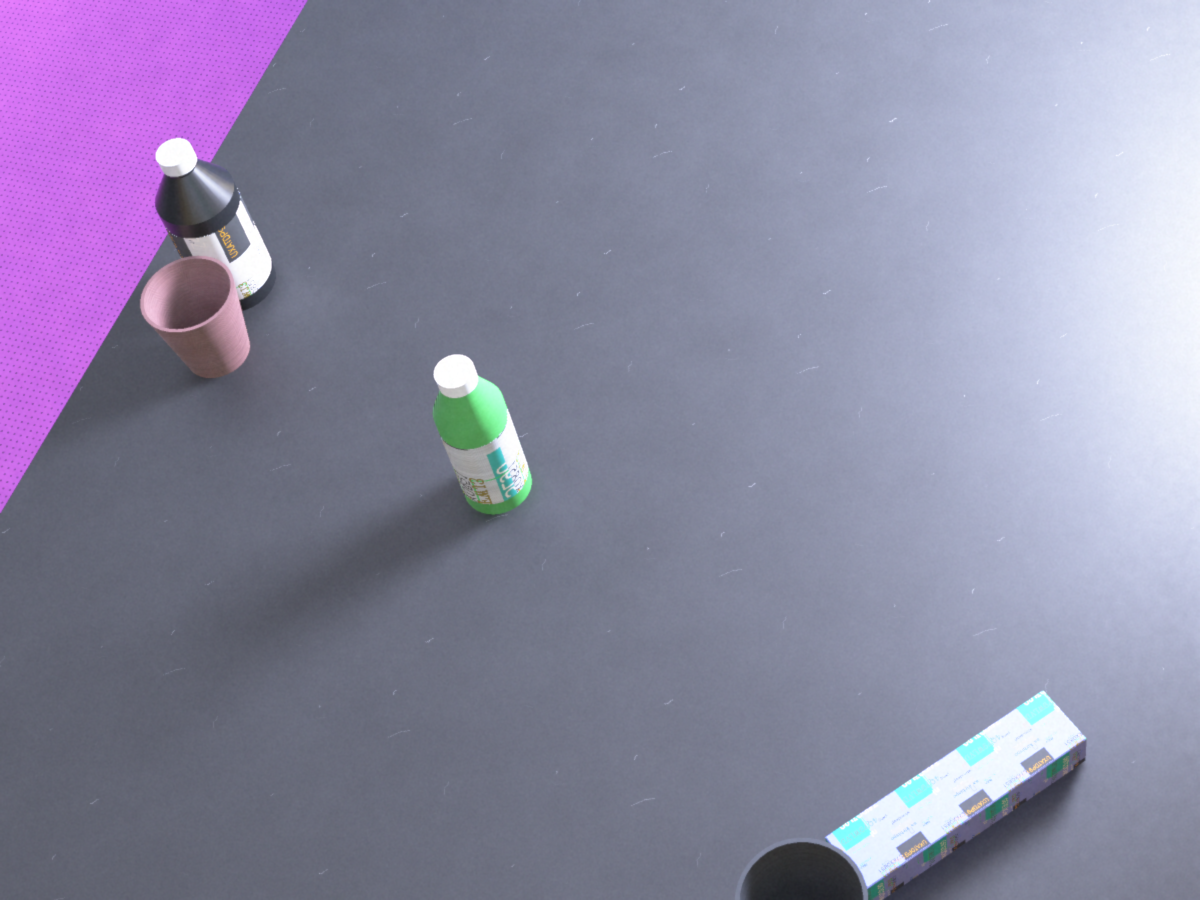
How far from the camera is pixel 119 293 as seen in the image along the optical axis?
269.7 centimetres

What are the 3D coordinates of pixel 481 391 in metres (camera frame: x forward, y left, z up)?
(1.528, 0.088, 0.044)

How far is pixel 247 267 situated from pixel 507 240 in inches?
8.86

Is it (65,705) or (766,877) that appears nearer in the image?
(766,877)

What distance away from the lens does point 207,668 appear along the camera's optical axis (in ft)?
5.21

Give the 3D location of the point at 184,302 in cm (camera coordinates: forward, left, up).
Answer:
(175.2, 35.5, 12.6)

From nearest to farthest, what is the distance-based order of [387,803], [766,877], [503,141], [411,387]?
[766,877], [387,803], [411,387], [503,141]

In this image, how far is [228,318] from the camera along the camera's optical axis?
5.578ft

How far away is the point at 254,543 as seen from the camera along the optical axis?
1.65 meters

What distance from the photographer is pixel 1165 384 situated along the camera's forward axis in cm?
158.4

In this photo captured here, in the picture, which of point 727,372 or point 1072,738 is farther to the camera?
point 727,372

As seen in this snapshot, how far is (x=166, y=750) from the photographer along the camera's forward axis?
1.55 meters

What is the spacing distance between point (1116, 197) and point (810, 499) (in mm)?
381

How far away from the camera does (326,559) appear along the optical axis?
5.335 feet

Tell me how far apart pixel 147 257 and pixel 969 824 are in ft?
5.48

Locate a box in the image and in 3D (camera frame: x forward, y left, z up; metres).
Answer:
(961, 795), at (1.385, -0.244, -0.234)

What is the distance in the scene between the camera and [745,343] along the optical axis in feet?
5.50

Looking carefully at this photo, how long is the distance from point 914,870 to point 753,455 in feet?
1.22
